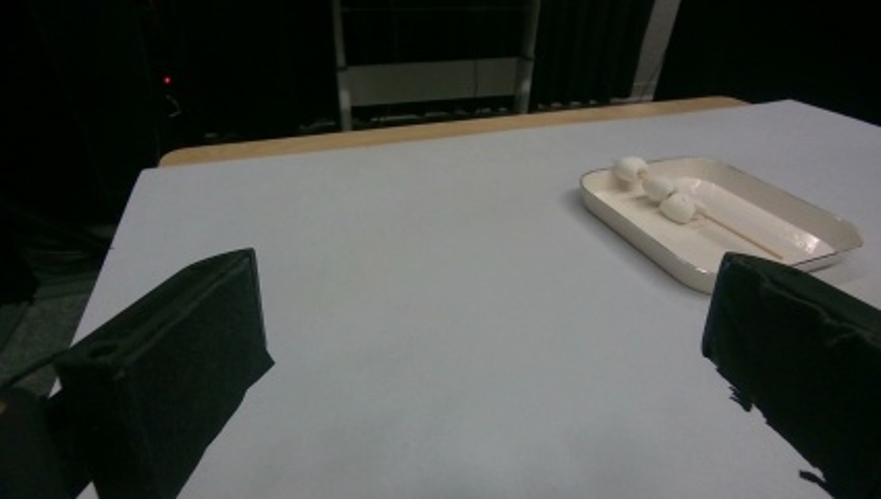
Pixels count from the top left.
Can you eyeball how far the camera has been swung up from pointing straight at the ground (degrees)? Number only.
55
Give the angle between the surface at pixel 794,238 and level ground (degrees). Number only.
2
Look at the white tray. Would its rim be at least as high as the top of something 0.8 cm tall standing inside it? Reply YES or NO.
YES
